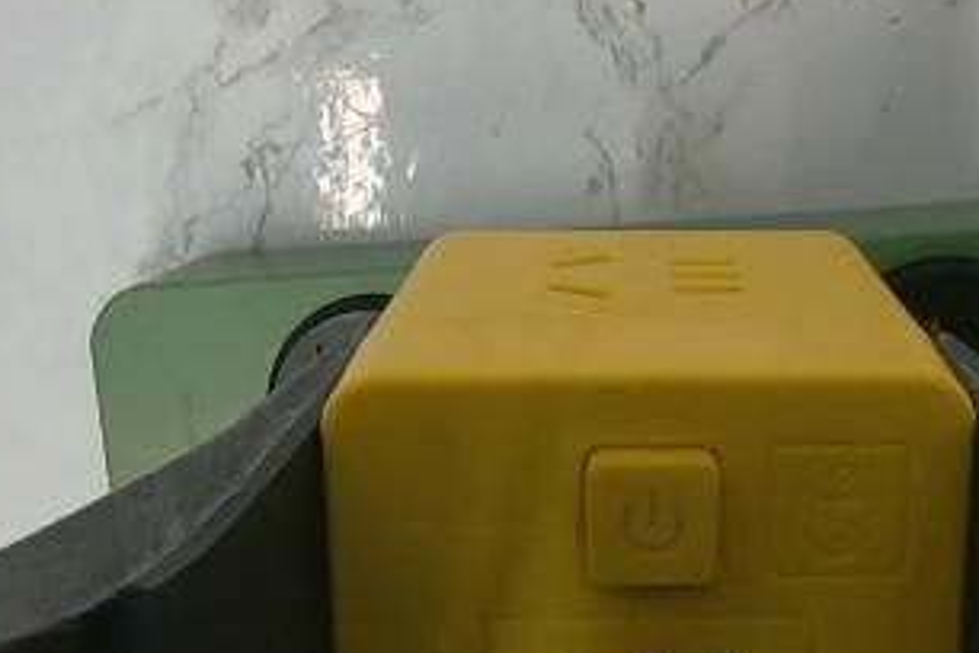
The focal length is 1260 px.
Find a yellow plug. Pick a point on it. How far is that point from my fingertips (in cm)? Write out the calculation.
Where the fingertips would meet: at (652, 366), depth ≈ 14.9 cm
Yellow plug: at (651, 468), depth ≈ 10.5 cm
Forward = object depth - fingertip depth = 10.5 - 14.9 = -4.4 cm
Right of the fingertips ≈ 0.0 cm
Down from the fingertips ≈ 0.3 cm
Total distance = √(forward² + right² + down²) = √((-4.4)² + 0.0² + 0.3²) = 4.4 cm
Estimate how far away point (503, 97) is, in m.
0.221
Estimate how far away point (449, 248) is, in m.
0.147
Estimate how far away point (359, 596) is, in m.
0.107
